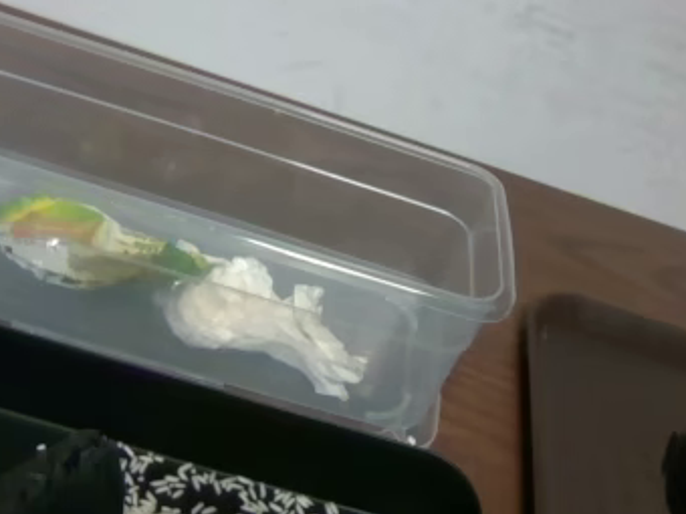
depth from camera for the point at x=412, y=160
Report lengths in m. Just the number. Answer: 0.383
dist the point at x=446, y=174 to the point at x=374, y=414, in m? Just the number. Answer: 0.144
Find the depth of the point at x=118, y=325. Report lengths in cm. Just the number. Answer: 32.2
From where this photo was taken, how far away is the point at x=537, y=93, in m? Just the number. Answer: 0.582
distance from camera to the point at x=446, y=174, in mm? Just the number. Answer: 380
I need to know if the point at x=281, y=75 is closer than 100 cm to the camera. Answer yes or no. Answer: Yes
